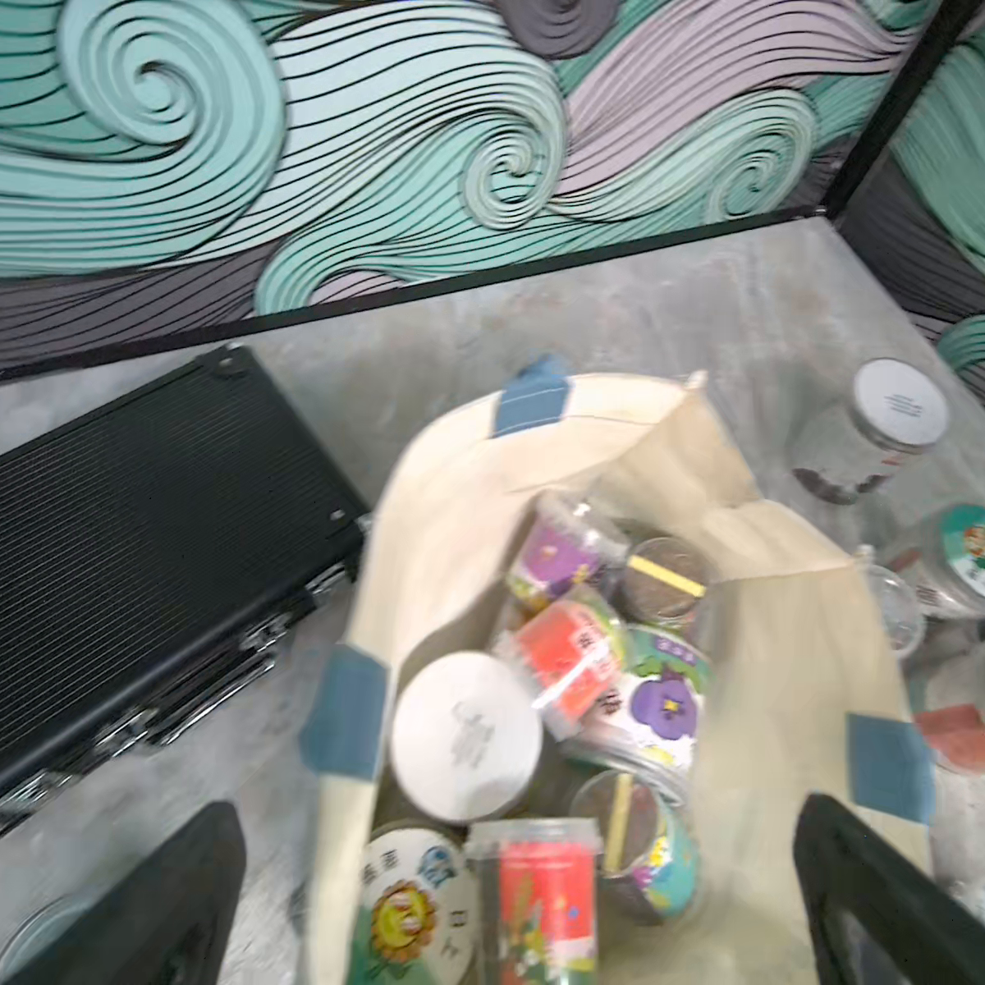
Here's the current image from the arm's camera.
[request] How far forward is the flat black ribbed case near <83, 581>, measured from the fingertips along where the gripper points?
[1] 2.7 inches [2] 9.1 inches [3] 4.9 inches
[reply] 2
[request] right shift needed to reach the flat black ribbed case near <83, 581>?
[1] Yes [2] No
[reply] 2
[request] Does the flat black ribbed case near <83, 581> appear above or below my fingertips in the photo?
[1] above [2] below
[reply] 1
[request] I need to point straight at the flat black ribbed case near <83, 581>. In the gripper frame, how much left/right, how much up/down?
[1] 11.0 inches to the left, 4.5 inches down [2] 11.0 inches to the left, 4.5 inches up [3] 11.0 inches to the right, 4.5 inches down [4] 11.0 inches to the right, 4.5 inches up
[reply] 1
